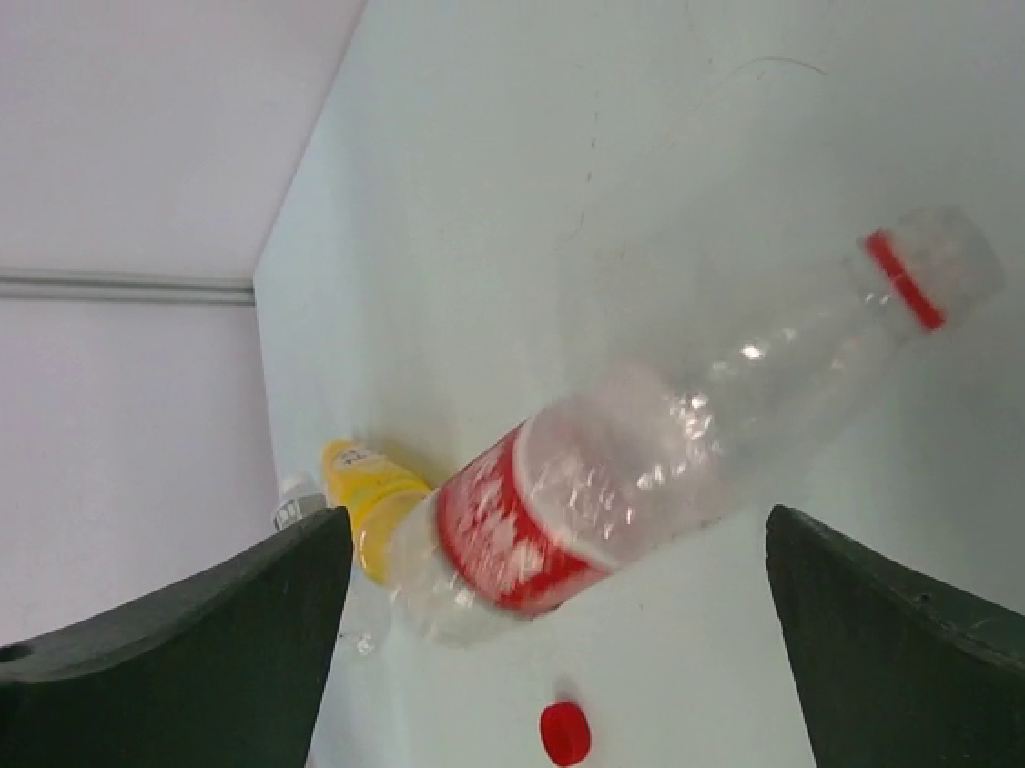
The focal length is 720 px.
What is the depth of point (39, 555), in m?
0.836
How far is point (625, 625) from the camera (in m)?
0.337
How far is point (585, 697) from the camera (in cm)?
37.0
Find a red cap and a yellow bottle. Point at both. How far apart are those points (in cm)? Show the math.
Red cap: at (565, 732), depth ≈ 37.2 cm
Yellow bottle: at (379, 492), depth ≈ 45.9 cm
Gap across the image ≈ 16.9 cm
Depth gap = 45.9 - 37.2 = 8.7 cm
Straight-line distance = √(gap across the image² + depth gap²) = √(16.9² + 8.7²) = 19.0 cm
